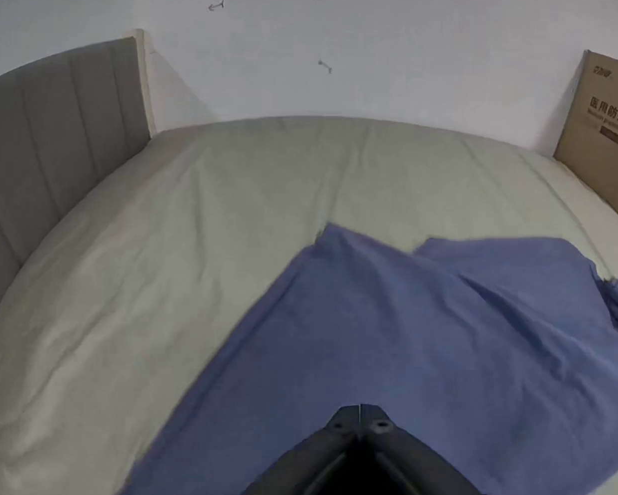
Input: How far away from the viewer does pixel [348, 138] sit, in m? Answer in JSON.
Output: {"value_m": 0.671}
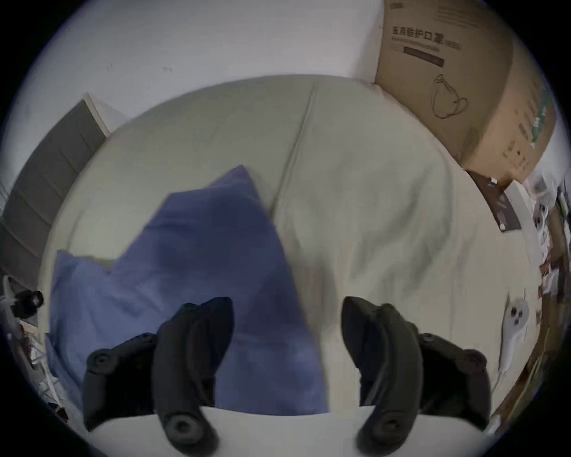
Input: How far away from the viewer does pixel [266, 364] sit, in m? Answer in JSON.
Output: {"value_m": 0.105}
